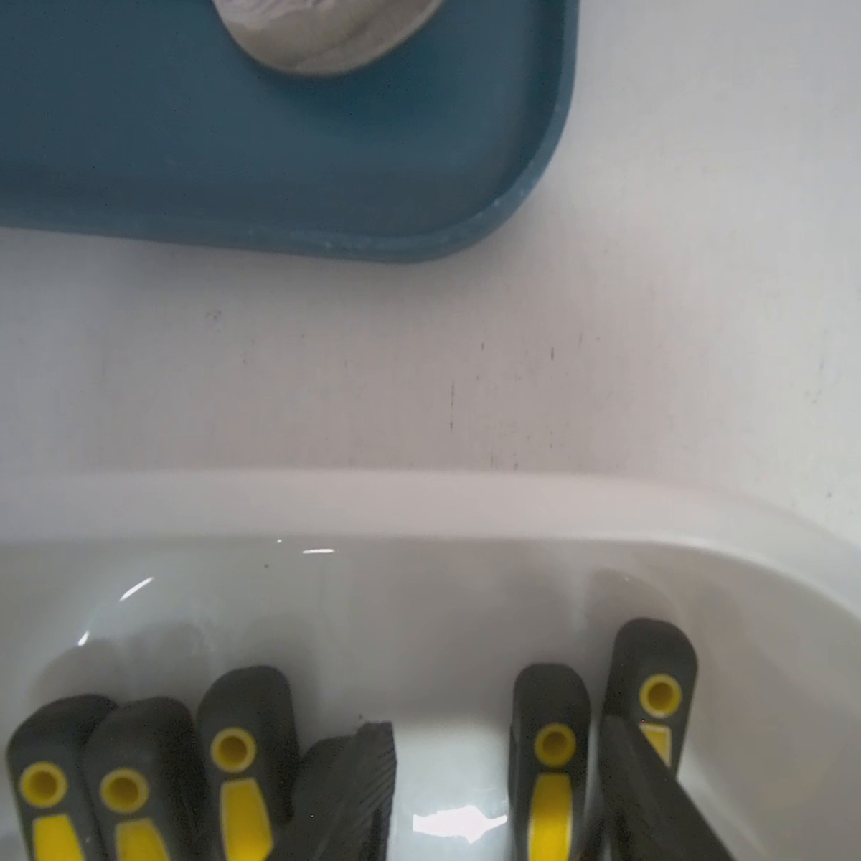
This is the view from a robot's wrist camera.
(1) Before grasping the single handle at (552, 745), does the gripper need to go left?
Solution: no
